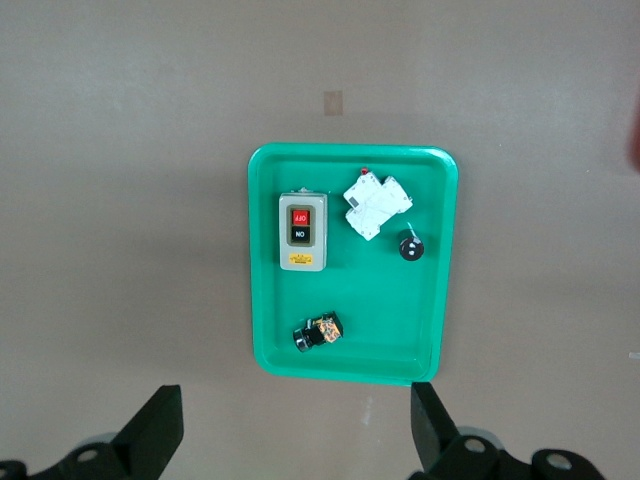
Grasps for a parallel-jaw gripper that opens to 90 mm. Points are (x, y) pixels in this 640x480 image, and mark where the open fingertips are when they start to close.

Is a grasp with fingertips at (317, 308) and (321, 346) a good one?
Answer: Yes

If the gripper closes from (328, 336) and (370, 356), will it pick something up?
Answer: No

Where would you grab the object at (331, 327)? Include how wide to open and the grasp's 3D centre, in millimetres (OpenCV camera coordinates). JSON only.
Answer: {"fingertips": [[302, 315], [345, 335]], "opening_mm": 68, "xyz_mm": [2, 118, 561]}

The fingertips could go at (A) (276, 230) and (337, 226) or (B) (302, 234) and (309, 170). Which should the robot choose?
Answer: A

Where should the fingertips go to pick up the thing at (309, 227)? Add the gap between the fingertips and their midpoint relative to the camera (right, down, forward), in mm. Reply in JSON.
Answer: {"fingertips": [[277, 225], [336, 228]], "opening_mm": 79, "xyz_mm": [-22, -23, 512]}

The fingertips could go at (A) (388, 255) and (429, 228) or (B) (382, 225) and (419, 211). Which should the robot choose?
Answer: A

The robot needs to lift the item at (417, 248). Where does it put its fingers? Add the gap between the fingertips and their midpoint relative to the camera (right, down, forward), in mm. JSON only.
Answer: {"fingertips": [[390, 249], [427, 236]], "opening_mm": 50, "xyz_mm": [111, -2, 502]}

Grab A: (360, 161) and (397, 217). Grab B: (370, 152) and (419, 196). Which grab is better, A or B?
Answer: A

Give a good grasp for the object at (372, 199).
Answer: [[347, 177], [394, 221]]

